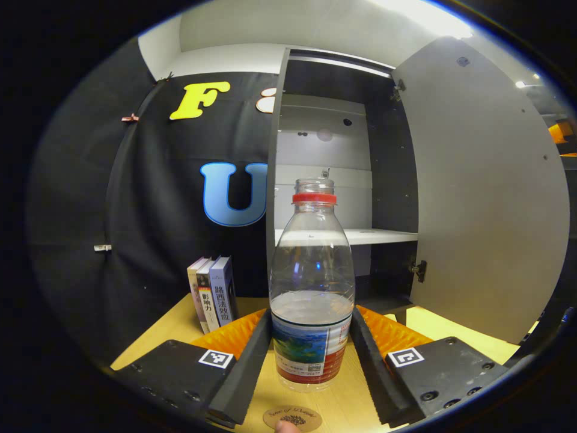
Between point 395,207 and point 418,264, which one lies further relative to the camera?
point 395,207

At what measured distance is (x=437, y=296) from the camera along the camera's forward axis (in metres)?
0.288

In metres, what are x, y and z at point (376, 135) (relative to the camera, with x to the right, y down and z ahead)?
(0.312, -0.338, 0.589)

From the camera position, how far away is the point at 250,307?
0.651 meters

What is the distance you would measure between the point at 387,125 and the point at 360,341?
661 millimetres

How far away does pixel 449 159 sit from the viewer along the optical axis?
0.275 metres

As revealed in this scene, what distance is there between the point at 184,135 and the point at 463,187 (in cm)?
101.6

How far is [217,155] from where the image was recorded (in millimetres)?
753

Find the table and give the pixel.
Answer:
[455,328]

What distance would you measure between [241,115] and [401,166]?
0.745 metres

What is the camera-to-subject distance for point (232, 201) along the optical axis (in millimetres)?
753

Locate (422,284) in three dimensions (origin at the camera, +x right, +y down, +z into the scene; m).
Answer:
(0.312, 0.185, 0.345)

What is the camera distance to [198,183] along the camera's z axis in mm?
734

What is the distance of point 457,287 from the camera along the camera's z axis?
0.241 m

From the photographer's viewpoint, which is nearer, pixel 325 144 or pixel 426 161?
pixel 426 161

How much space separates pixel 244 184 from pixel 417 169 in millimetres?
625

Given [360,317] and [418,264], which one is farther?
[418,264]

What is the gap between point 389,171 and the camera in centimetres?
52.8

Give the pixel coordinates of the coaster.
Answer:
[292,417]
